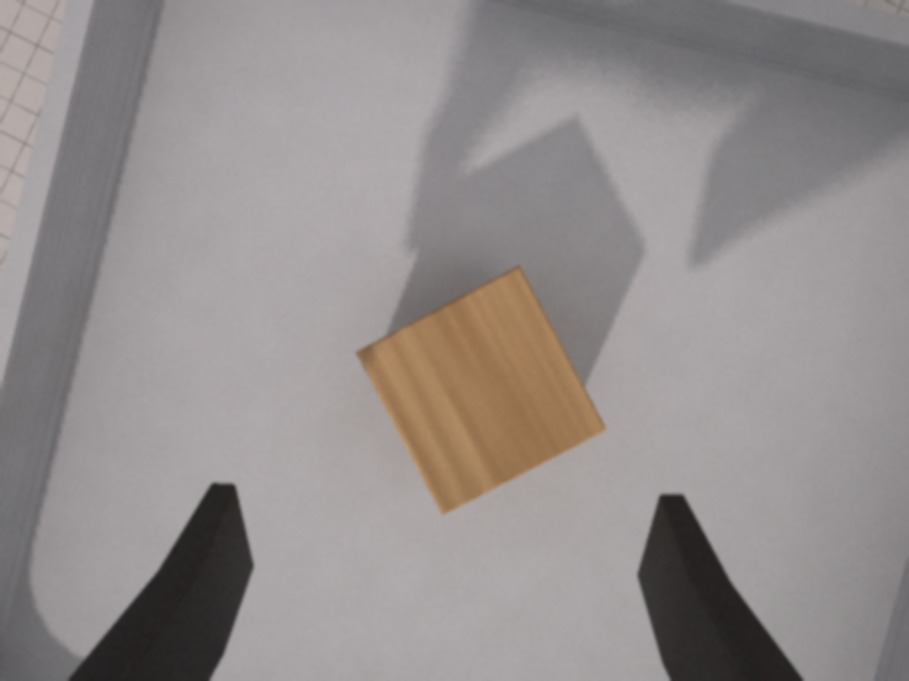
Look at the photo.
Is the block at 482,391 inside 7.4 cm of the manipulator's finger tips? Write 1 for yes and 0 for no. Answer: 1
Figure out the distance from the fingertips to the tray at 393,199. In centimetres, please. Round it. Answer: Approx. 10 cm.
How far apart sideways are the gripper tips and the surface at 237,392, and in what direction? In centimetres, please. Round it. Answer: Left by 6 cm.
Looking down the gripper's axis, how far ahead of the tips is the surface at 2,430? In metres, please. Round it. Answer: Approx. 0.05 m.
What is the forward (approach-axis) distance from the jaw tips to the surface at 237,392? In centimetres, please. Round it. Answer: Approx. 7 cm.
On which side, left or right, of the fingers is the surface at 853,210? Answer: Right.
